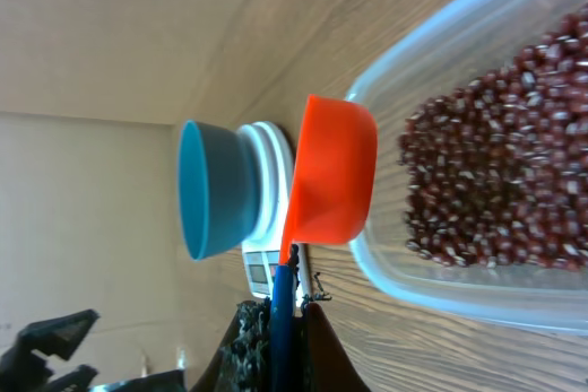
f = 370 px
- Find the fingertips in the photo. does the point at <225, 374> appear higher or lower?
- Lower
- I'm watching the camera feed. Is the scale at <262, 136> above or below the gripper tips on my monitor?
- Above
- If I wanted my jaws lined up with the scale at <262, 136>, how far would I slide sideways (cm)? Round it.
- Left by 4cm
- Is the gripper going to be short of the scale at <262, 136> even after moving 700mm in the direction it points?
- No
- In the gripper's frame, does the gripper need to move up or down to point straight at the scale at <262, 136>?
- Down
